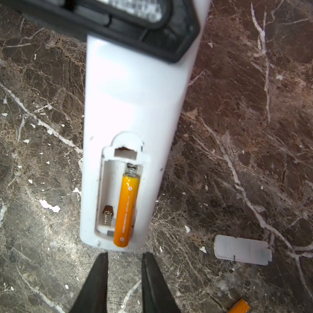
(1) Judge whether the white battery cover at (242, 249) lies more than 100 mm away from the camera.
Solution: yes
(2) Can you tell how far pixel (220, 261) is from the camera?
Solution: 226 mm
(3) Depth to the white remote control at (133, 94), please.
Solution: 82 mm
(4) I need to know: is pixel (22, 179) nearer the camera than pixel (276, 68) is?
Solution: yes
